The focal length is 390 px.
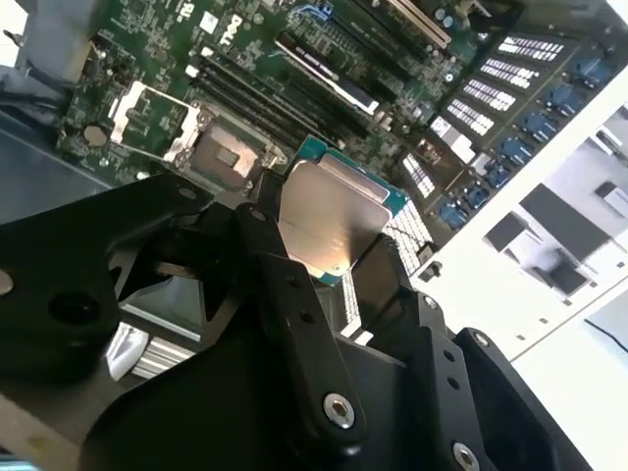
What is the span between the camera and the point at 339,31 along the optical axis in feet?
1.085

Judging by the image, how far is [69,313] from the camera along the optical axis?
0.064 m

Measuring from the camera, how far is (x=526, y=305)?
0.531 metres

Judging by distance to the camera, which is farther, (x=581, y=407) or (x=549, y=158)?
(x=581, y=407)

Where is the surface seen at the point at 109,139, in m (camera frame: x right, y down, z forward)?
(-0.199, -0.093, 0.377)

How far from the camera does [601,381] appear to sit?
63.4cm

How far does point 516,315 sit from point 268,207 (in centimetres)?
52.7

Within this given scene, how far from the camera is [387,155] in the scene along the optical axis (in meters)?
0.390

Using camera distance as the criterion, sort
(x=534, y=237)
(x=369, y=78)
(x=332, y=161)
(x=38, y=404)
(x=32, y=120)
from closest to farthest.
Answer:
(x=38, y=404) → (x=332, y=161) → (x=369, y=78) → (x=32, y=120) → (x=534, y=237)

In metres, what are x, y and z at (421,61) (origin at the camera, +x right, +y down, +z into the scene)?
(0.095, -0.152, 0.339)

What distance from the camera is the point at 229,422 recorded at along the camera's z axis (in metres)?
0.062

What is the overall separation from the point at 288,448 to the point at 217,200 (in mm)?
76

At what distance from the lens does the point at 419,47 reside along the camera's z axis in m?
0.335

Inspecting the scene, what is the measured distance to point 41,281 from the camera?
6.2 cm

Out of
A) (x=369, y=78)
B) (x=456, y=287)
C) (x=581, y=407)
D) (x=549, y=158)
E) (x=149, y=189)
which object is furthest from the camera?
(x=581, y=407)

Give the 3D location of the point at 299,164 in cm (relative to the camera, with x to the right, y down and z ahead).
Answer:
(-0.5, -2.4, 13.3)

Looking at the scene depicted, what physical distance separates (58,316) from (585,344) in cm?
71.0

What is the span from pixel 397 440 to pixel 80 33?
0.411 metres

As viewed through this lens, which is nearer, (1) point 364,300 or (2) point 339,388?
(2) point 339,388

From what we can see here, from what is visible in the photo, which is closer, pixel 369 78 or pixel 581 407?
pixel 369 78

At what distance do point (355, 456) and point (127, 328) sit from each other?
1.648 feet

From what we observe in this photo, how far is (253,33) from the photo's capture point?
1.084 ft

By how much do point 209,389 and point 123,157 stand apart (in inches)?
14.88
